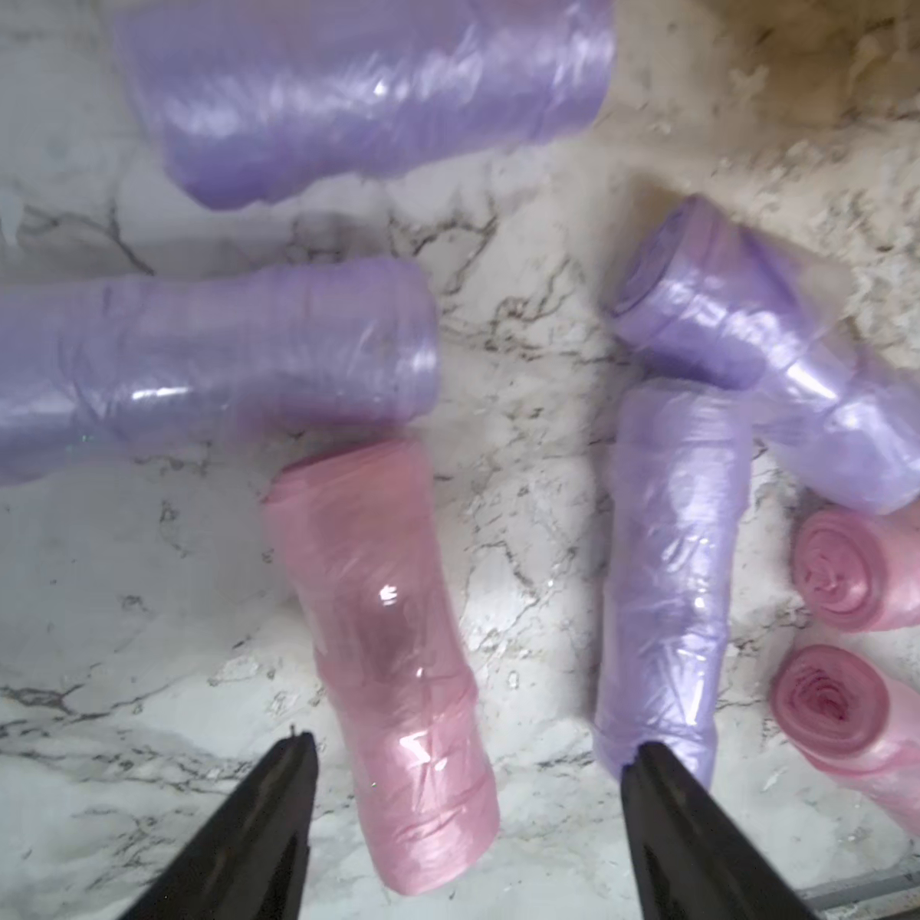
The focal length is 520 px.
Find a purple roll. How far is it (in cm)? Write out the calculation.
Location: (281, 93)
Endpoints: (134, 104), (601, 104)
Span in the image = 601 - 134 = 467 px
Real span ≈ 9.8 cm
Distance from the camera = focal length · real span / span in the image = 520 · 9.8 / 467 = 10.9 cm
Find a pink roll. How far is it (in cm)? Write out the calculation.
Location: (347, 509)
Endpoints: (326, 686), (462, 652)
Span in the image = √((462 - 326)² + (686 - 652)²) = 140 px
Real span ≈ 3.4 cm
Distance from the camera = focal length · real span / span in the image = 520 · 3.4 / 140 = 12.6 cm
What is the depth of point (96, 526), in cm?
12.9
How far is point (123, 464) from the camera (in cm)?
12.9
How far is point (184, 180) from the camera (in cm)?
10.3
